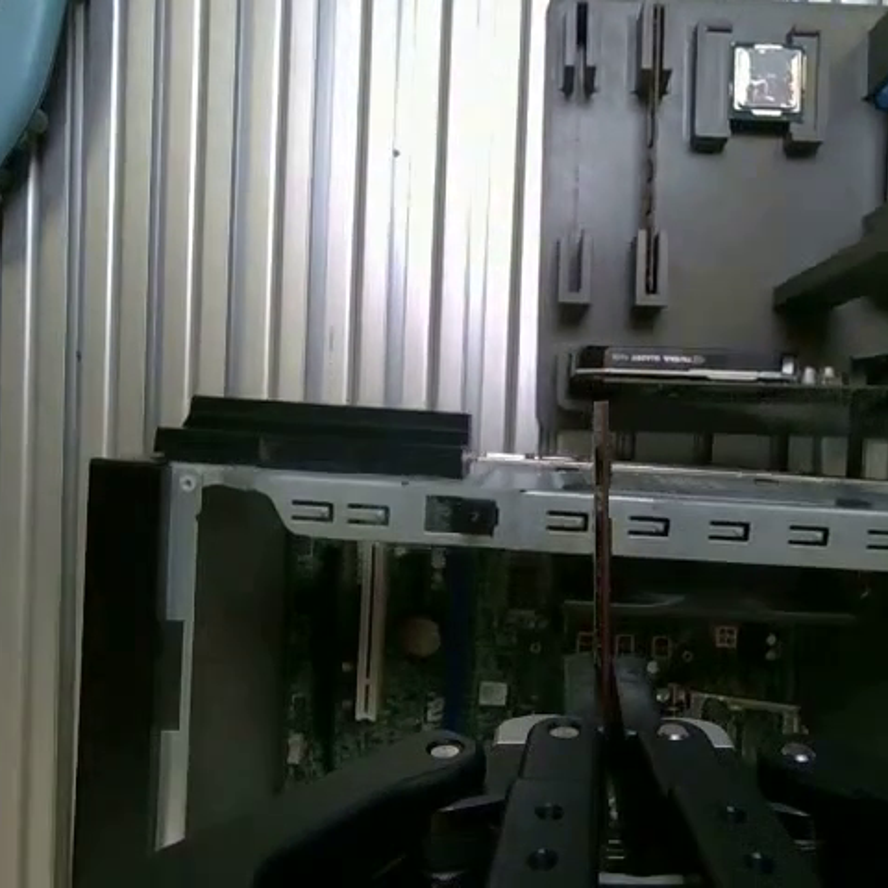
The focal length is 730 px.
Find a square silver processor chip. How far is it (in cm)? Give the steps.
Position in the image: (768, 69)
Endpoints: (767, 45), (767, 121)
Apparent size = 121 - 45 = 76 px
Actual size ~ 3.5 cm
Depth = focal length * actual size / apparent size = 730 * 3.5 / 76 = 33.6 cm
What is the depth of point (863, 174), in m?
0.360
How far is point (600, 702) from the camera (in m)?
0.141
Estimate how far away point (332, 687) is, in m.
0.353
